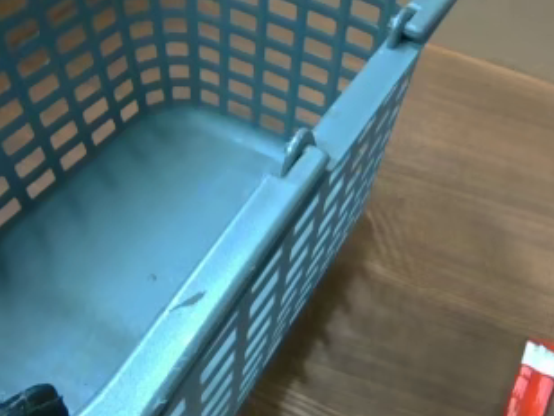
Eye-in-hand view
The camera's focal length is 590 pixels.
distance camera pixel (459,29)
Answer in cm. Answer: About 71.1 cm.
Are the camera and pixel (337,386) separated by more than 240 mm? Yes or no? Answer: Yes.
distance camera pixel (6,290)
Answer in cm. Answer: About 47.3 cm.
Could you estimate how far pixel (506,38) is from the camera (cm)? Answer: About 68.9 cm.
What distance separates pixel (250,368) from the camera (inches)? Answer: About 13.8 in.
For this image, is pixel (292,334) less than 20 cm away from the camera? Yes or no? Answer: No.
